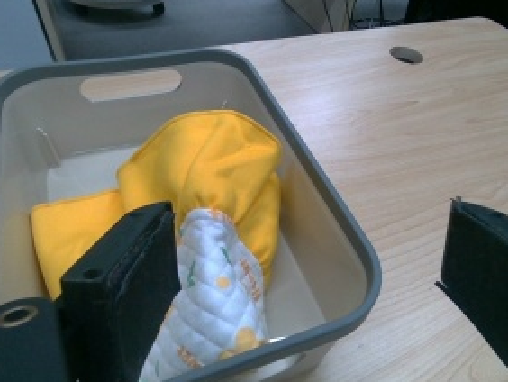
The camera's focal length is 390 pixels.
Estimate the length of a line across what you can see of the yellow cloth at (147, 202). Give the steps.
Physical size ≈ 16.5 cm
Opposite edges: (34, 208), (279, 196)
Size in the image = sqrt((279 - 34)^2 + (208 - 196)^2) = 245 px
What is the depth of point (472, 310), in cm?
8.8
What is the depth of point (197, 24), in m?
1.747
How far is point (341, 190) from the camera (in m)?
0.367
